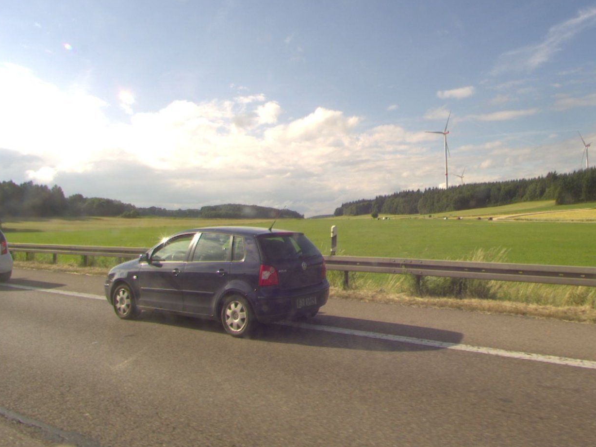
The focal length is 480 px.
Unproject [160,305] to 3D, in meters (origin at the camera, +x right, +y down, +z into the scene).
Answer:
(-2.00, 1.16, 7.40)

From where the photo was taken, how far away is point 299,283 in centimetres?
651

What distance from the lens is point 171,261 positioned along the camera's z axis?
7580mm

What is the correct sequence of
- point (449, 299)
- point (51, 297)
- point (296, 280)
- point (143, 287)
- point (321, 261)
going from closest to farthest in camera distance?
1. point (296, 280)
2. point (321, 261)
3. point (143, 287)
4. point (449, 299)
5. point (51, 297)

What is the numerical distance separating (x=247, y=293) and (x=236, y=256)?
0.53 m

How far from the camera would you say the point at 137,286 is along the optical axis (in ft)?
25.4

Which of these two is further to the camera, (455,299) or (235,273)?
(455,299)

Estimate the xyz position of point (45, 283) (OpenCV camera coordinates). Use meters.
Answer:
(-6.27, 1.44, 12.90)

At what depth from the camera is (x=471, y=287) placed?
361 inches

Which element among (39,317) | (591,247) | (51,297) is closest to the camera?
(39,317)

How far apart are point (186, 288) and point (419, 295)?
4464 mm

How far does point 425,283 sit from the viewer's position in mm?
9250

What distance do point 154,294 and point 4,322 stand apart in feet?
7.66

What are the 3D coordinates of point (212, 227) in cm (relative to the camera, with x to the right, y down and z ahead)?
(-125, 6, 741)

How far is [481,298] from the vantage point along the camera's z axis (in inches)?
358

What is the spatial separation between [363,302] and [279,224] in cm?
294

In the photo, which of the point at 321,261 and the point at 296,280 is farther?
the point at 321,261

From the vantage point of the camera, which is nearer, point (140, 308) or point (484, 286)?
point (140, 308)

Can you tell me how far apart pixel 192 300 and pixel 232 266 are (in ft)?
2.97

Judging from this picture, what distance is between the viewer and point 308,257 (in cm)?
669

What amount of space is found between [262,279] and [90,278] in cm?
938

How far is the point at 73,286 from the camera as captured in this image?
12161 millimetres

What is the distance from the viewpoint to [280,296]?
622 centimetres
